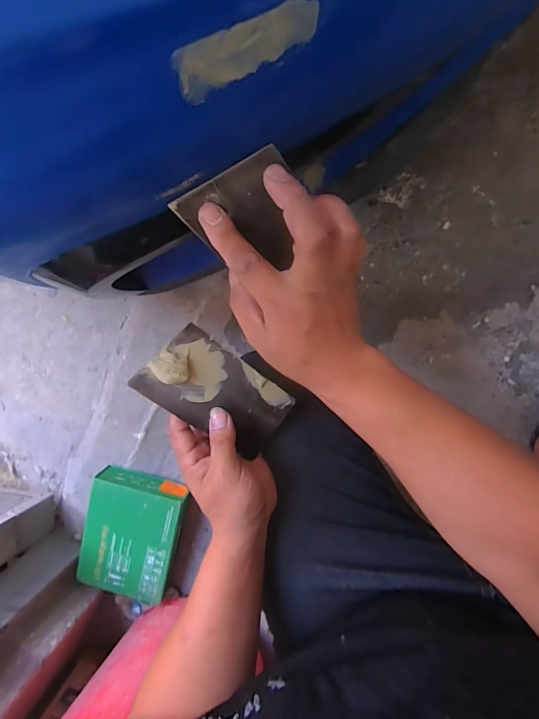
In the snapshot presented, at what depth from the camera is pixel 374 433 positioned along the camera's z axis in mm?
295

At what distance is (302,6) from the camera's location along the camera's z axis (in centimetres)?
17.8

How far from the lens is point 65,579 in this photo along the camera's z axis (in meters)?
0.737

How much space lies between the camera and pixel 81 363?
0.817 metres

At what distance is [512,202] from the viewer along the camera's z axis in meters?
0.619

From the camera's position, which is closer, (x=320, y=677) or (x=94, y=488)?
(x=320, y=677)

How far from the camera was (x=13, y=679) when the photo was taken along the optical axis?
588 millimetres

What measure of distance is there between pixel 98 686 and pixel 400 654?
572 mm

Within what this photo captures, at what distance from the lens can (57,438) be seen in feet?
2.745

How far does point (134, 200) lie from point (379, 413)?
0.713 ft

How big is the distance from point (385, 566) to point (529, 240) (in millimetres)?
553

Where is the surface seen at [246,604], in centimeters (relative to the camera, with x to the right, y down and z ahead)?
(-2.1, 22.0, 35.6)

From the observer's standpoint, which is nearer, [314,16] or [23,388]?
[314,16]

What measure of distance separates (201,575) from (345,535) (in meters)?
0.139

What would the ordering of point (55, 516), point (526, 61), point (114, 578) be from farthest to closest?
point (55, 516) → point (114, 578) → point (526, 61)

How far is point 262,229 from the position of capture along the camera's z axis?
276mm

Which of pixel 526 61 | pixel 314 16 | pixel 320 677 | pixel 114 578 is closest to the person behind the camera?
pixel 314 16

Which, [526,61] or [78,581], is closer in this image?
[526,61]

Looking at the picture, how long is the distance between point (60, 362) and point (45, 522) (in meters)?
0.320

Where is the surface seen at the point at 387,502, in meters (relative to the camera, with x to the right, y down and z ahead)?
(0.114, 0.139, 0.385)

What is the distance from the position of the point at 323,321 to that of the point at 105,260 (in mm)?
248

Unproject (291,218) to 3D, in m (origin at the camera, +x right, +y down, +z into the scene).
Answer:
(0.013, -0.085, 0.239)

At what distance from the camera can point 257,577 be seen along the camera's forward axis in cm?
36.4
